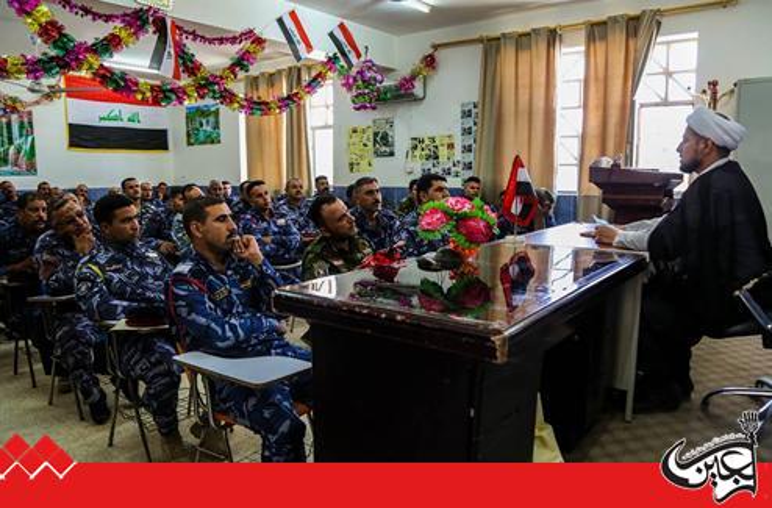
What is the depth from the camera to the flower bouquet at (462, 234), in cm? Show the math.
Edges: (418, 230), (497, 230)
True span across the view ≈ 28.1 cm
Span in pixels = 497 - 418 = 79 px
Focal length ≈ 570 px
Distance = focal length * true span / span in pixels = 570 * 28.1 / 79 = 202.7 cm
